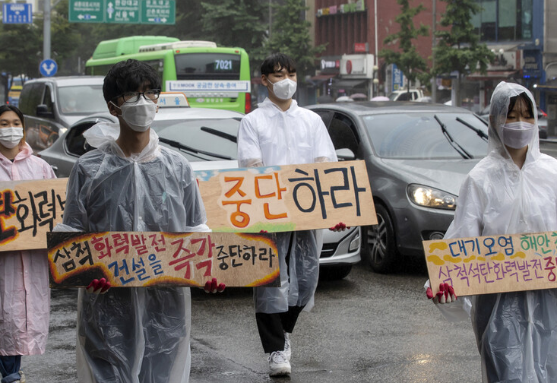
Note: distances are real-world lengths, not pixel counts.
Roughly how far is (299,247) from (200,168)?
291cm

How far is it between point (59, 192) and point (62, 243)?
194 cm

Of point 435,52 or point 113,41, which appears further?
point 435,52

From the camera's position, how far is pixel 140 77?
369cm

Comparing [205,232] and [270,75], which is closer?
[205,232]

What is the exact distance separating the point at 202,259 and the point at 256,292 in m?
2.16

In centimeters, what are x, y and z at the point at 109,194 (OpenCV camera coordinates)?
(-63, 1, 365)

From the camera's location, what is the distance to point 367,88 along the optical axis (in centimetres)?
5863

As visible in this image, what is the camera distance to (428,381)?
18.8 ft

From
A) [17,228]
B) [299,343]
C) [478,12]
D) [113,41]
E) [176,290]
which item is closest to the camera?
[176,290]

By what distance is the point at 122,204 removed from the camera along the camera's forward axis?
12.0ft

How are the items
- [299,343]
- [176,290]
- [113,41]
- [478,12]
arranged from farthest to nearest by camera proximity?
[478,12], [113,41], [299,343], [176,290]

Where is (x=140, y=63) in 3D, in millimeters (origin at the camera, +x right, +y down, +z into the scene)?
(-535, -495, 3789)

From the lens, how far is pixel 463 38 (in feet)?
137

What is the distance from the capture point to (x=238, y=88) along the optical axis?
995 inches

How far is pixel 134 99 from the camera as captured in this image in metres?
3.65

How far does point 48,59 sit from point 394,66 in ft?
81.3

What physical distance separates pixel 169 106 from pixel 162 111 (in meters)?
1.38

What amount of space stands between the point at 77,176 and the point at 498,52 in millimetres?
43803

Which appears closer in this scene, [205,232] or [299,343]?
[205,232]

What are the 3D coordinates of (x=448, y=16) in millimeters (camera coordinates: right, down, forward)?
(7157, -7363, 41462)

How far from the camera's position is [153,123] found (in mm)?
9181

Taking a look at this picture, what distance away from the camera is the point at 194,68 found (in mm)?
25071
